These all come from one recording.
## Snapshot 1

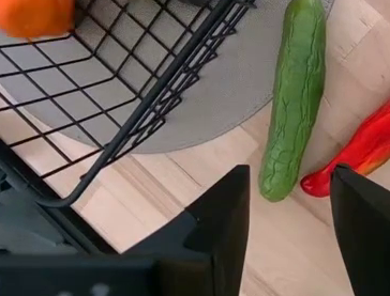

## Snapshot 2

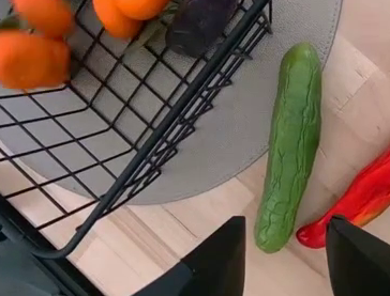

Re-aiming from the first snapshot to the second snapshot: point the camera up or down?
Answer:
up
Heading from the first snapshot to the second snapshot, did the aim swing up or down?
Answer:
up
